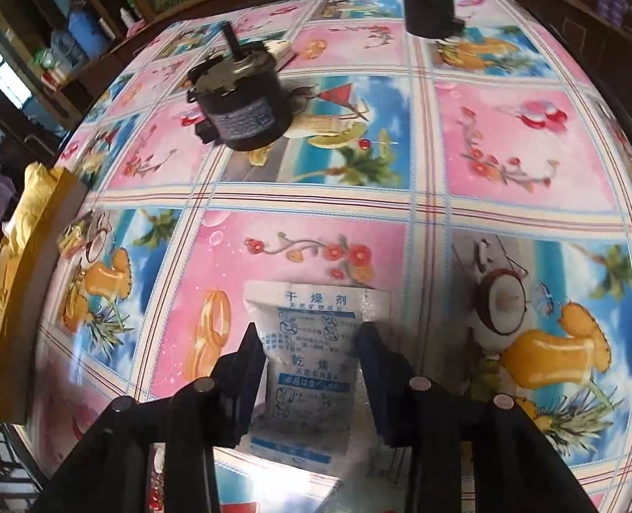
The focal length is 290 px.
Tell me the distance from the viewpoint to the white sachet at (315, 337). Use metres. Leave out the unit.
0.125
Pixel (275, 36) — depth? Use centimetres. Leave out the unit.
29.0
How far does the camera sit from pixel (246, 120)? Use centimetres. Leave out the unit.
17.0
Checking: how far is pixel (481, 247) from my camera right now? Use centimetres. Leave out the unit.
13.1
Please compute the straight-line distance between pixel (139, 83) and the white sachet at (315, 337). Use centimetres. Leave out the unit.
47.9
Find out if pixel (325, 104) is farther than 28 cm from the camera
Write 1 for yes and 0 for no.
0
